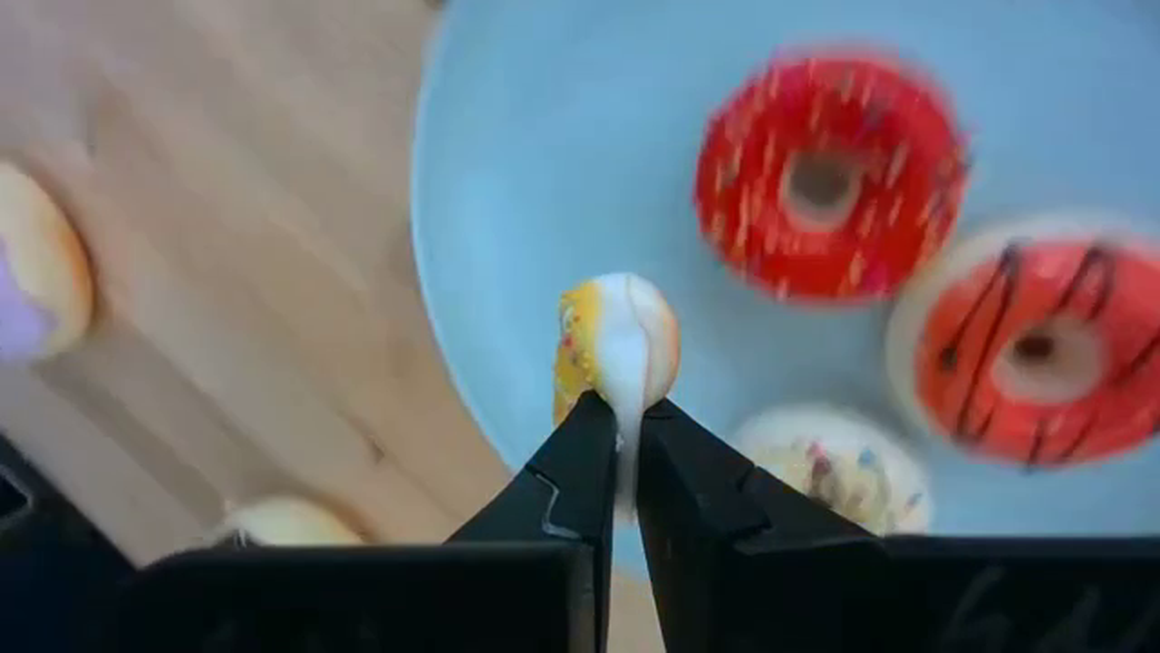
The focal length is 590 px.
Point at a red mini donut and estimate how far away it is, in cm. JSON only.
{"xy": [831, 165], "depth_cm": 11.3}
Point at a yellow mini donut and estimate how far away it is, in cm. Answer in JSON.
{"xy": [46, 280], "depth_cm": 21.8}
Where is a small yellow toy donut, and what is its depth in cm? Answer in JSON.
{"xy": [618, 352], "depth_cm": 10.3}
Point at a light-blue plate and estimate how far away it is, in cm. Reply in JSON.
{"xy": [577, 84], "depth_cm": 14.0}
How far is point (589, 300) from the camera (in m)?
0.112
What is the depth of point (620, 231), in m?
0.150
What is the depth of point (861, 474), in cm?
12.7
